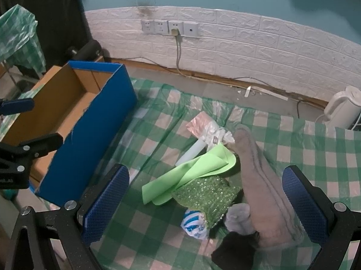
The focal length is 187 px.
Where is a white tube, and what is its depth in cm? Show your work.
Location: (190, 153)
Endpoints: (181, 163), (203, 141)
Span in pixels = √((203 - 181)² + (163 - 141)²) = 31 px
Physical span ≈ 5.7 cm
Depth = focal length × physical span / span in pixels = 187 × 5.7 / 31 = 34.4 cm
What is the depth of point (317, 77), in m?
0.788
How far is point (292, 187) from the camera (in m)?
0.091
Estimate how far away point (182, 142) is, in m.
0.362
